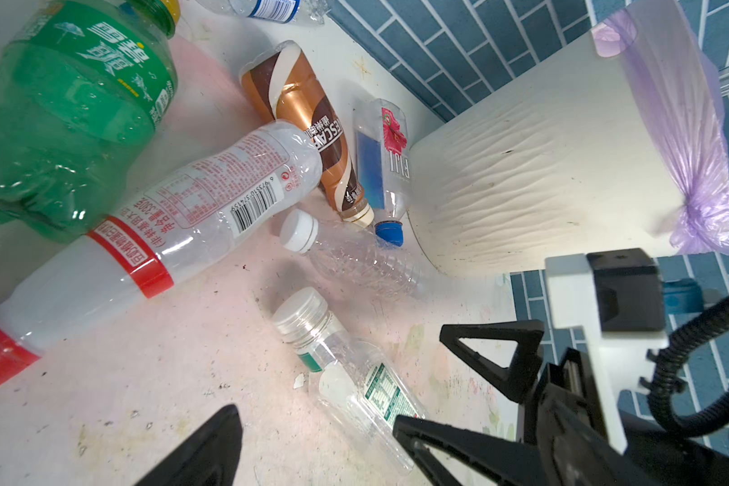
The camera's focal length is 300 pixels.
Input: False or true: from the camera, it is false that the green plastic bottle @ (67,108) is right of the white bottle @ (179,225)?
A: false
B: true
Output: B: true
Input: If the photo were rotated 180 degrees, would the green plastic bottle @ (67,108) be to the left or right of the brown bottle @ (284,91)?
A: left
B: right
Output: B: right
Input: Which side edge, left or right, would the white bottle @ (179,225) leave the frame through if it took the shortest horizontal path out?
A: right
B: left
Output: B: left
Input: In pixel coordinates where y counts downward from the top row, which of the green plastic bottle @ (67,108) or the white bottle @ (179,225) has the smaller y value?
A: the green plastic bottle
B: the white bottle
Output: A: the green plastic bottle
